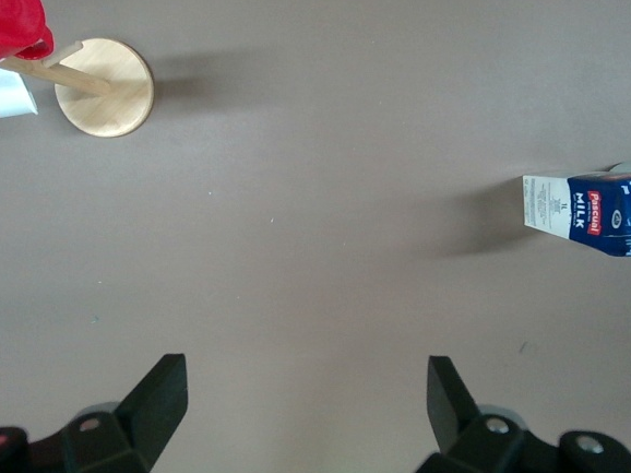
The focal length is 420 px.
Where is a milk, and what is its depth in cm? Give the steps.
Location: (602, 209)
Edges: (600, 171), (603, 251)
Size in the image = √((603 - 600)² + (251 - 171)²) = 80 px
Physical size ≈ 8.3 cm
Distance from the camera = focal length · physical size / size in the image = 420 · 8.3 / 80 = 43.6 cm
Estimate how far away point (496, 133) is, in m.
0.57
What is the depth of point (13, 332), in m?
0.61
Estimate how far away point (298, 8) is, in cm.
54.6
